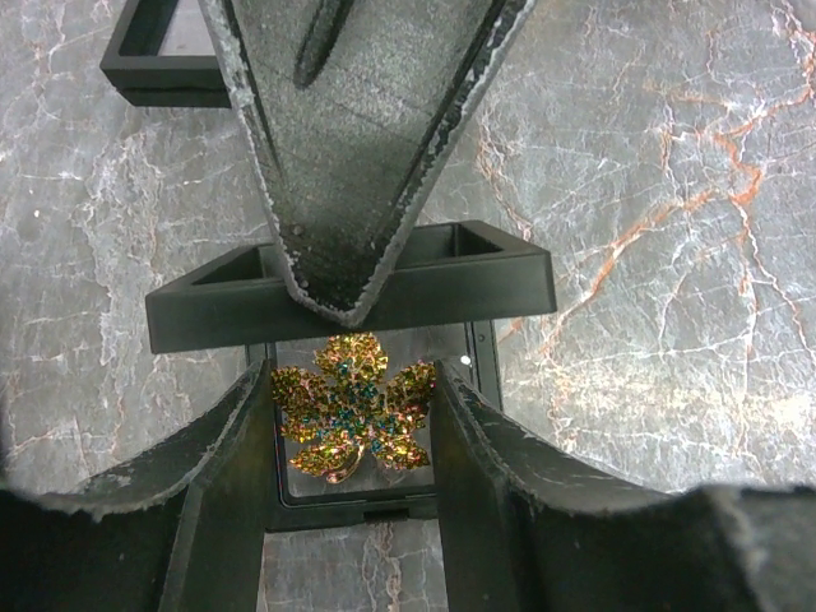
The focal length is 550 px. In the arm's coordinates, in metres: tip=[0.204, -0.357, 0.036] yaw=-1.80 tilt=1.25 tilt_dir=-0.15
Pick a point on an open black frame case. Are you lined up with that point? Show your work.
Open black frame case: pixel (477, 274)
Where the gripper would land if it went straight down: (356, 376)
Gap right in the picture ≈ 0.035 m
Gap up in the picture ≈ 0.002 m
Picture right, in the arm's axes = (cos(yaw), sin(yaw)) = (cos(-1.80), sin(-1.80)) = (-0.227, -0.974)
Picture up, in the arm's axes = (-sin(yaw), cos(yaw)) = (0.974, -0.227)
Move = gap right · picture right + gap up · picture up = 0.035 · (-0.227, -0.974) + 0.002 · (0.974, -0.227) = (-0.006, -0.035) m
Goal = tip + move = (0.204, -0.357) + (-0.006, -0.035) = (0.198, -0.392) m
Length of the move = √((-0.006)² + (-0.035)²) = 0.036 m
Lined up (within 0.02 m)? 0.036 ≥ 0.02, so no
